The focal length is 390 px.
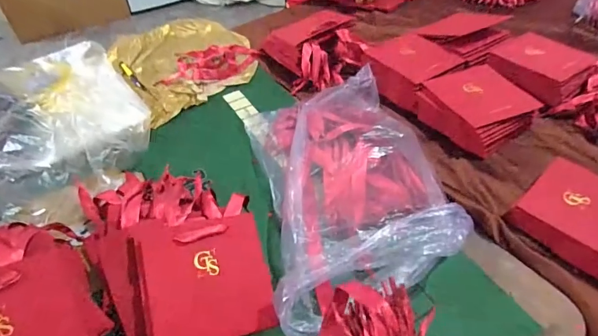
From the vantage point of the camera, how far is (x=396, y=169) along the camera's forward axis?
57.5 cm

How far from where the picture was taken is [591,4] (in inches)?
37.95

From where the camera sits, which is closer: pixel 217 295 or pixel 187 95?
pixel 217 295

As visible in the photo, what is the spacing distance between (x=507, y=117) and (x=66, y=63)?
0.83 m

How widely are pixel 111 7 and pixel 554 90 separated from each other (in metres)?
2.24

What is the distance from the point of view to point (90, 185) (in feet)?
1.97

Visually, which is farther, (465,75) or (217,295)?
(465,75)

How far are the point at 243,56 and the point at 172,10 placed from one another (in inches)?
67.53

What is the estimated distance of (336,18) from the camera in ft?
2.80

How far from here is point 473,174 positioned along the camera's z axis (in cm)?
62.1

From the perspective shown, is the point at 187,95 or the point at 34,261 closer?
the point at 34,261

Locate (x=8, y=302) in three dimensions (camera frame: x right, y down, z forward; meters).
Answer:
(-0.291, 0.134, 0.385)

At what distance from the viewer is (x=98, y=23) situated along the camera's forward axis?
2.18 m

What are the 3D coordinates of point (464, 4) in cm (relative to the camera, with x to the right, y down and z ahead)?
(43.4, -42.9, 105.4)

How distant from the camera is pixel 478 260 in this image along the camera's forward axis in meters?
0.51

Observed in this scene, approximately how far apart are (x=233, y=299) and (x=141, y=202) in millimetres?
187

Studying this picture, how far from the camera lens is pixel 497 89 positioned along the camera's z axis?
2.339ft

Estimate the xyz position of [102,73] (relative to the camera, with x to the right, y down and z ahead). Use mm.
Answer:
(-387, -186, 766)

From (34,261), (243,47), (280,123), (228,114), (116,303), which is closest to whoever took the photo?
(34,261)

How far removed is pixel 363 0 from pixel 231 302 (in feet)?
2.77

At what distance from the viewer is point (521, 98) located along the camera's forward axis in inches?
27.24

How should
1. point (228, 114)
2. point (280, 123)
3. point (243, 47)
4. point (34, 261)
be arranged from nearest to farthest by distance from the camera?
point (34, 261) → point (280, 123) → point (228, 114) → point (243, 47)
